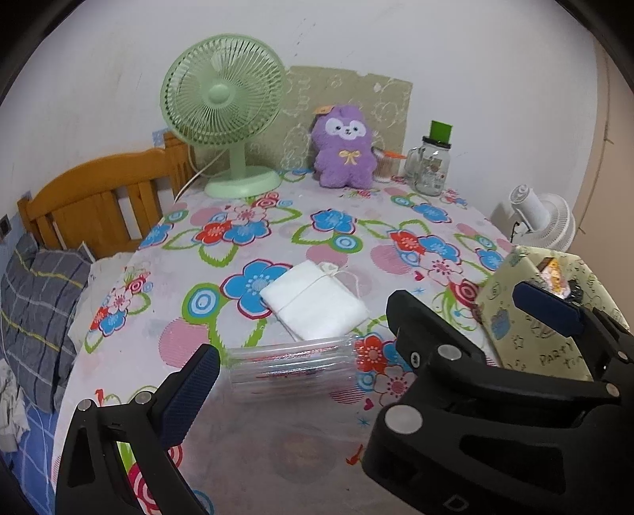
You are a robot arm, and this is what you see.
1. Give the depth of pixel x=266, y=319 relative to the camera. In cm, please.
23.2 centimetres
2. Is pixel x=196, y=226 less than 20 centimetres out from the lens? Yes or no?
No
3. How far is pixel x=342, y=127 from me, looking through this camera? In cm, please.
46.3 centimetres
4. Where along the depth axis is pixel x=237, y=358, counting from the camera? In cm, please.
17.2 centimetres
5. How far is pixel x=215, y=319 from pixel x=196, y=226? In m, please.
0.210 metres
